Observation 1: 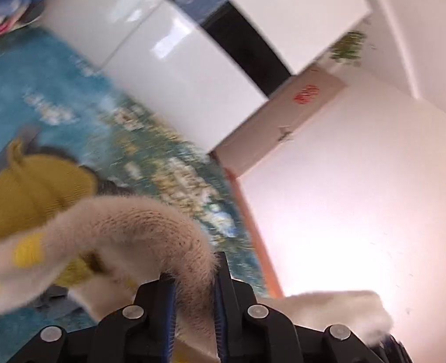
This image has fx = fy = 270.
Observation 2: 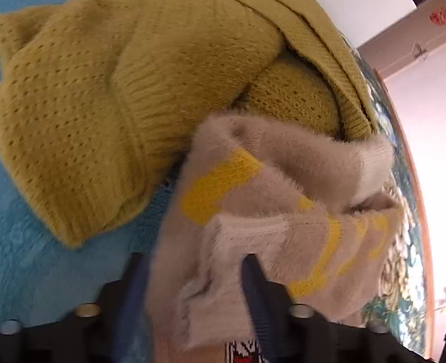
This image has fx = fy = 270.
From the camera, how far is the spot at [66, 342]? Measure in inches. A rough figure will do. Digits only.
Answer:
2
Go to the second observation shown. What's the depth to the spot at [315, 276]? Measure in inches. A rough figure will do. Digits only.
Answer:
8
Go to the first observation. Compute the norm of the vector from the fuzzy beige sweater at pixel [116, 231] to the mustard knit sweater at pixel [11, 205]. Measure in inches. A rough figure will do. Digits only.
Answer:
13
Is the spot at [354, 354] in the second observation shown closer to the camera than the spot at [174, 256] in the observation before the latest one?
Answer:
Yes.
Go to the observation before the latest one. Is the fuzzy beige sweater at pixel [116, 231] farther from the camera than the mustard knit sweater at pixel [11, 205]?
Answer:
No.
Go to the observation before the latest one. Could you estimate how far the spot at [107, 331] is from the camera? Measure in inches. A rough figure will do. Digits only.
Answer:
2
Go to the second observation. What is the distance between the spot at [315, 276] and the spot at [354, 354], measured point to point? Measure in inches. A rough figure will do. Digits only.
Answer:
5
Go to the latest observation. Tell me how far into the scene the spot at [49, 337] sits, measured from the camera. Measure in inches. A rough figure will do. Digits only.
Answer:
2
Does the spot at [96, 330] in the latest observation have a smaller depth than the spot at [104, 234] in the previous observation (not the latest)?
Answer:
Yes.
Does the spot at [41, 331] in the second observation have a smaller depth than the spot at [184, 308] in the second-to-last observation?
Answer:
Yes.
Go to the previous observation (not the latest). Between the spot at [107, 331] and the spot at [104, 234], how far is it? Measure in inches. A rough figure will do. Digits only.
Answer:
2
